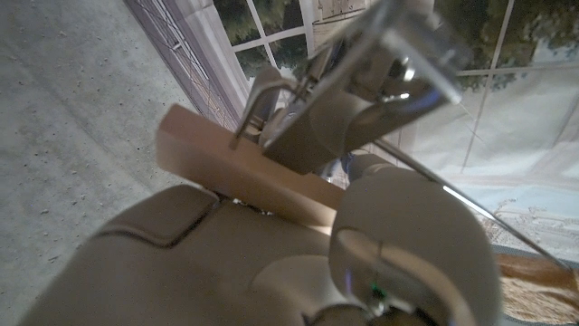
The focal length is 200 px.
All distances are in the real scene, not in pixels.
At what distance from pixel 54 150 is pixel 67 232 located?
0.159m

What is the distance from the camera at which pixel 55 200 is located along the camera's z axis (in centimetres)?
40.7

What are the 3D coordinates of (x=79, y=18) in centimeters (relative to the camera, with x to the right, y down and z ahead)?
(-45.0, -29.4, 42.3)

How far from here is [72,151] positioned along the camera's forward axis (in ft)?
1.399

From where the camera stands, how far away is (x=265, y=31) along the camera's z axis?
1.253 ft

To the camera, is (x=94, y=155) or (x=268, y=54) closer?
(x=268, y=54)

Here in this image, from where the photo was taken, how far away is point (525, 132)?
0.896ft

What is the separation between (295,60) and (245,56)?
114 mm

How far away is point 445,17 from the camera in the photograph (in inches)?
10.39

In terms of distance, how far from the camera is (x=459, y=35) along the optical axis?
0.266 m

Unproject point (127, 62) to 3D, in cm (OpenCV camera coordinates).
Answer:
(-41.9, -24.9, 50.7)

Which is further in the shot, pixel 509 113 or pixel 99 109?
pixel 99 109

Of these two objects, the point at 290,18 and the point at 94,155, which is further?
the point at 94,155

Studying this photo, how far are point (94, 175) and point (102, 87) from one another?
0.189 m

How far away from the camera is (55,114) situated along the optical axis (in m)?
0.400

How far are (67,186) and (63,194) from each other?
0.053ft

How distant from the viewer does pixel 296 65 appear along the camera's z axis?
40.6 cm
